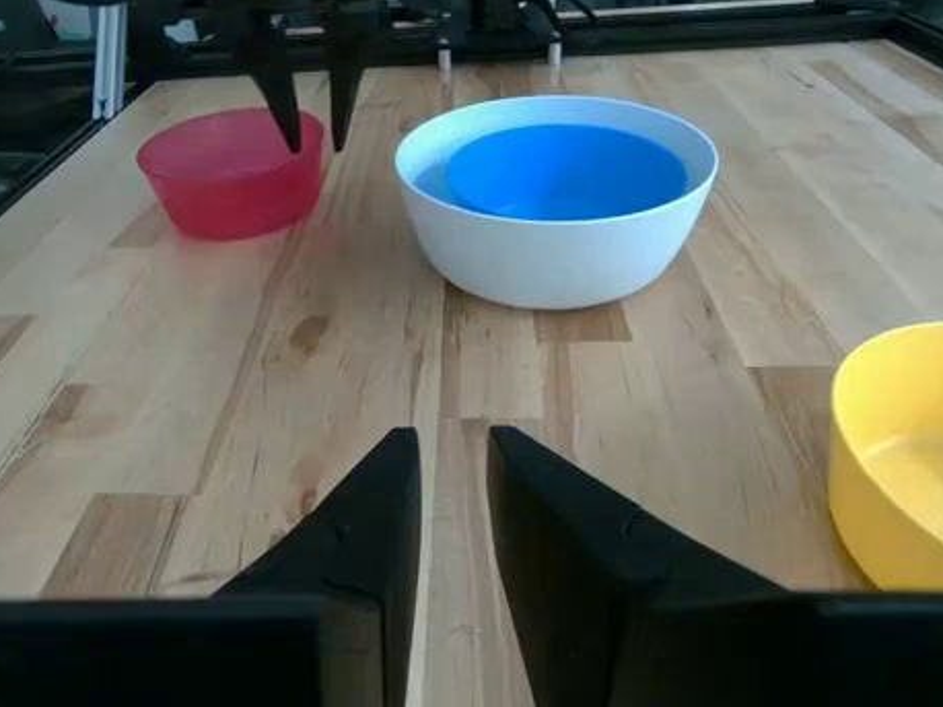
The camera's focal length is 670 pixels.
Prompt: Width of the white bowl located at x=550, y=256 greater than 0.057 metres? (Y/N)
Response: Y

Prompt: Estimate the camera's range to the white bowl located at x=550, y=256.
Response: ~298 millimetres

